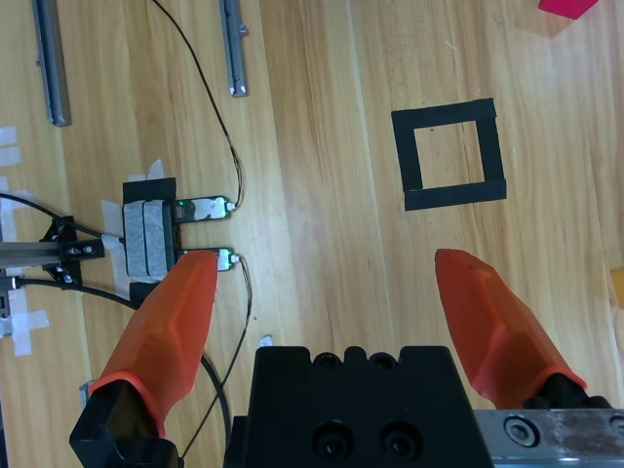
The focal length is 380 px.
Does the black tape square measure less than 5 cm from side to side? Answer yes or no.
No.

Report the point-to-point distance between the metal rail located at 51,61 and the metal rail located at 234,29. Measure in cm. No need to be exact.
19 cm.

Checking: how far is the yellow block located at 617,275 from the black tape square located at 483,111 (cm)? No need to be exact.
21 cm.

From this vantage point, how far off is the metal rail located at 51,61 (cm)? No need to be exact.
39 cm.

